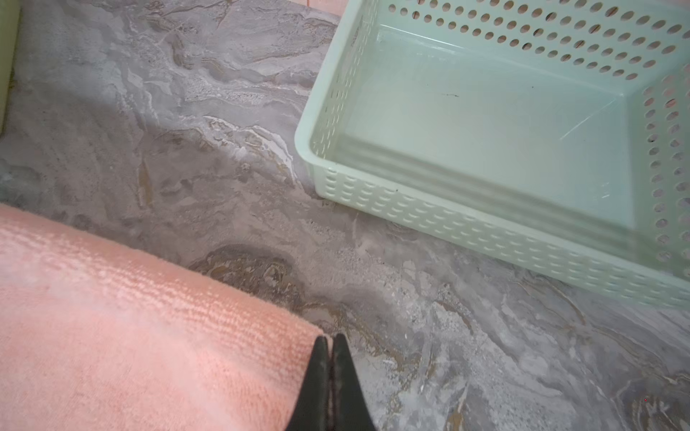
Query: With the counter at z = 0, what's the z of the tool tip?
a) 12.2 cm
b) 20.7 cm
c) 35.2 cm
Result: a
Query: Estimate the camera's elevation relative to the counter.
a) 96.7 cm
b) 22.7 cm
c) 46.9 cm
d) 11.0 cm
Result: b
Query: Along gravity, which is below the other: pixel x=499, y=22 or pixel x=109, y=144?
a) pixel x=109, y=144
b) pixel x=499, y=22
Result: a
